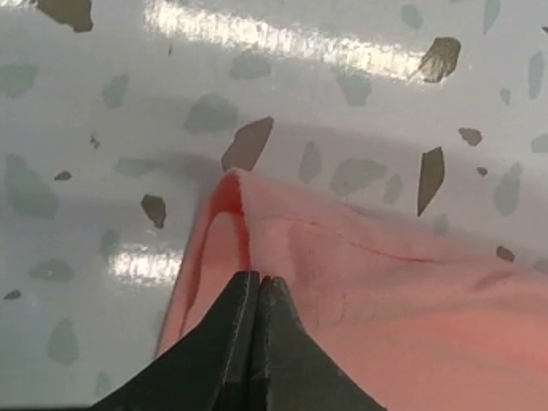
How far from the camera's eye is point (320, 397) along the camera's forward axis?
78mm

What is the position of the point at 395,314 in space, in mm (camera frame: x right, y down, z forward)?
(48, 43, 245)

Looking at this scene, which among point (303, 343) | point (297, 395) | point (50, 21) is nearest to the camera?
point (297, 395)

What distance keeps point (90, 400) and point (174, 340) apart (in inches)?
1.39

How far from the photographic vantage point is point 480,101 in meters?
0.235

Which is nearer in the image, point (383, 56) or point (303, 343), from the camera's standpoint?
point (303, 343)

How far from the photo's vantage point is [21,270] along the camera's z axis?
201mm

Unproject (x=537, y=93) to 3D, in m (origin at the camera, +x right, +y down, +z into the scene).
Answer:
(0.105, -0.045, 0.242)

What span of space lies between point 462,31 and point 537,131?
55 mm

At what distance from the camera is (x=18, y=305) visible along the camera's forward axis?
0.669 ft

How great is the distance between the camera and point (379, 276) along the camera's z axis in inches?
9.36

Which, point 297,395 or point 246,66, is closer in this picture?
point 297,395

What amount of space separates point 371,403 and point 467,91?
0.182 metres

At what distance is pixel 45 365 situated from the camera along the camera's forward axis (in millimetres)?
212

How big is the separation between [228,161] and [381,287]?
0.256ft

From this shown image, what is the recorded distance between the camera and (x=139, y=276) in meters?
0.213

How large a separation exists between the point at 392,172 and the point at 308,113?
0.041m

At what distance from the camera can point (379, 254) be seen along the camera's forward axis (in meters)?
0.237

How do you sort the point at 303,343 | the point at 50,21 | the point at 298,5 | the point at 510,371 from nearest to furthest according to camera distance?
1. the point at 303,343
2. the point at 50,21
3. the point at 298,5
4. the point at 510,371

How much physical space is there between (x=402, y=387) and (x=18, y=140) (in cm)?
17.5

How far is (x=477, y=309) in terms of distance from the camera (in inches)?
9.96

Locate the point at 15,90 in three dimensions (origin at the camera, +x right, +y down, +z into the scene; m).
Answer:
(-0.077, -0.035, 0.187)

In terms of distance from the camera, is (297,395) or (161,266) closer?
(297,395)
